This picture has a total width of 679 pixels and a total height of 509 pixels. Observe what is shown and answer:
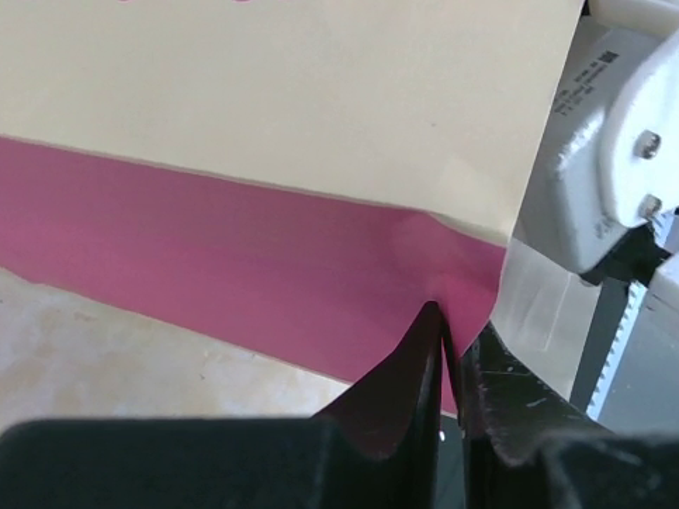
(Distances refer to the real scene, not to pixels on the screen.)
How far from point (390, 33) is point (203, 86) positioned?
0.038m

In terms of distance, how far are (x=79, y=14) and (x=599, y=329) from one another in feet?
1.287

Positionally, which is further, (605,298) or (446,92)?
(605,298)

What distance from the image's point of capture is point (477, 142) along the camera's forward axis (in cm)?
10.1

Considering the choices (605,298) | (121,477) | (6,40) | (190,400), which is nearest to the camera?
(121,477)

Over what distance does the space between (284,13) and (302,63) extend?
0.015 metres

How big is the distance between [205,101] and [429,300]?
0.058 m

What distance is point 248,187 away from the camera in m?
0.112

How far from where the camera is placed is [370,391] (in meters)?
0.091

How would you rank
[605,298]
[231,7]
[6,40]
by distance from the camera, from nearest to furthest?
1. [231,7]
2. [6,40]
3. [605,298]

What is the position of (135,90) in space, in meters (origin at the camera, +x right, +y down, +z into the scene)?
(-0.040, -0.033, 0.130)

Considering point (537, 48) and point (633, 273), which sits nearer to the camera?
point (537, 48)

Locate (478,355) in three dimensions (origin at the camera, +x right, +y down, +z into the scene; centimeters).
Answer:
(2.4, 1.7, 10.4)

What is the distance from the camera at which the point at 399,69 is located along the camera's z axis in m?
0.113

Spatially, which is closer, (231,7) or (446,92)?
(446,92)

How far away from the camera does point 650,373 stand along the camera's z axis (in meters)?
0.443

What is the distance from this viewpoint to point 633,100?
105 mm

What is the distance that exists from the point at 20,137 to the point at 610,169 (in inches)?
4.77

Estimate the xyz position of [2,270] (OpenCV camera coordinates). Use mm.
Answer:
(-148, 7, 303)

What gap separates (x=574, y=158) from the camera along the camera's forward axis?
4.31 inches

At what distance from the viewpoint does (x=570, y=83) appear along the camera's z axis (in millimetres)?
116

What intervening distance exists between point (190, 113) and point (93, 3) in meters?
0.049

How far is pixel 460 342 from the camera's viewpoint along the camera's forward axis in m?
0.115
